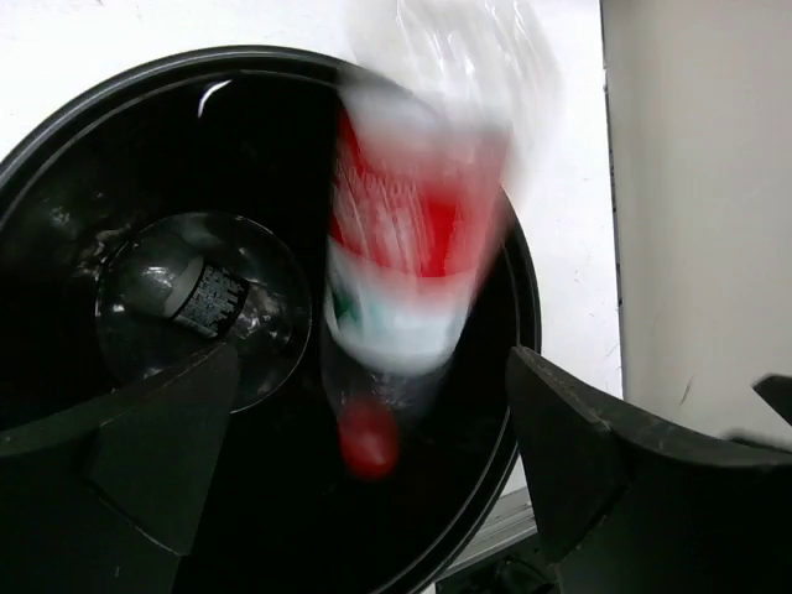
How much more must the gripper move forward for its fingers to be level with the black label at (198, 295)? 0.153 m
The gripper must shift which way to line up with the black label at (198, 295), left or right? left
